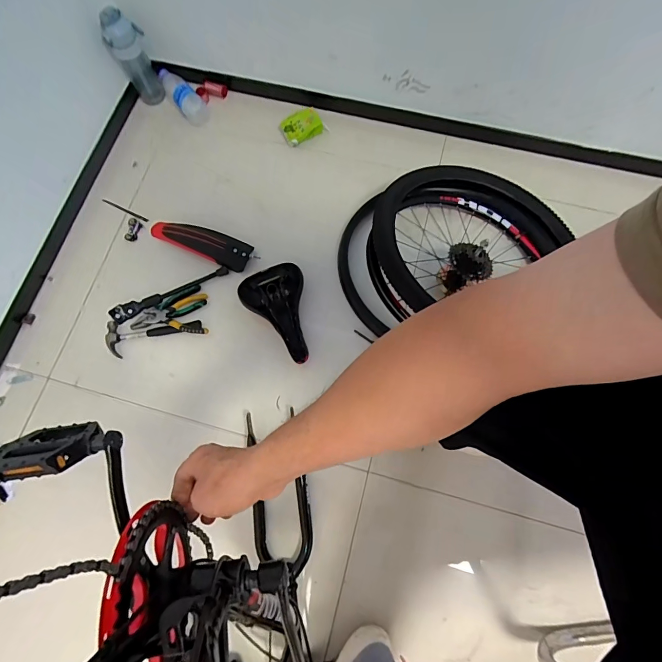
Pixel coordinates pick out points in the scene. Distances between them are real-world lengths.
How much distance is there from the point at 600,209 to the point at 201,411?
3.722 ft

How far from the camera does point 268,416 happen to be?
87.6 centimetres

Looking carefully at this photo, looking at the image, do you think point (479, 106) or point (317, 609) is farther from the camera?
point (479, 106)

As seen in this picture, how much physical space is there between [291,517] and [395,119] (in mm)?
1057

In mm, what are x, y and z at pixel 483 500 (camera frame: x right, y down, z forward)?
(332, 369, 823)

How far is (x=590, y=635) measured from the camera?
73.0cm

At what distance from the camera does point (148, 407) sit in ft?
2.867

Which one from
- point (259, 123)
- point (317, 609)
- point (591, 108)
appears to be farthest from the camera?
point (259, 123)

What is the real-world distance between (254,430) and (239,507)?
20.18 inches

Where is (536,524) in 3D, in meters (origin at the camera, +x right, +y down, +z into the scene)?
(0.435, 0.410, 0.799)

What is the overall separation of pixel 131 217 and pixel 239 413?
592 millimetres

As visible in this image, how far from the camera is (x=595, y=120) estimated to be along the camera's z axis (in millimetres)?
907

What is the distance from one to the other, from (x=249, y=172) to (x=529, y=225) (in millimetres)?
739

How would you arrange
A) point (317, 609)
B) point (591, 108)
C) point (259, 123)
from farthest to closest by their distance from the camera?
point (259, 123)
point (591, 108)
point (317, 609)

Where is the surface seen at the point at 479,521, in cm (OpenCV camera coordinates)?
(32.0, 41.1, 81.6)

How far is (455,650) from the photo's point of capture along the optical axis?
29.53 inches

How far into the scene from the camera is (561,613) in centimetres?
75.7

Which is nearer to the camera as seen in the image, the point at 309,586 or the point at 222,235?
the point at 309,586

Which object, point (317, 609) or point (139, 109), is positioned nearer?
point (317, 609)

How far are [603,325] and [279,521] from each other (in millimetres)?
767

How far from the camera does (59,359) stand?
2.959 feet

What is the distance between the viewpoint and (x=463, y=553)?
0.807 metres

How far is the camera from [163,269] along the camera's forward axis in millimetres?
975
